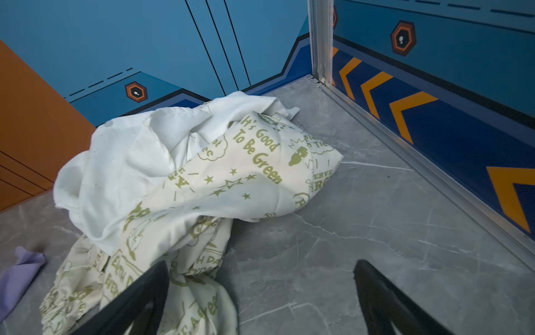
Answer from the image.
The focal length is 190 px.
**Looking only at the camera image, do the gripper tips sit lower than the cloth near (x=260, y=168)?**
Yes.

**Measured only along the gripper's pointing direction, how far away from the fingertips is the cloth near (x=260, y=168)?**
4.4 inches in the pointing direction.

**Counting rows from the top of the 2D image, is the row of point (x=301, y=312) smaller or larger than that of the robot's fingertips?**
The row number is larger for point (x=301, y=312).

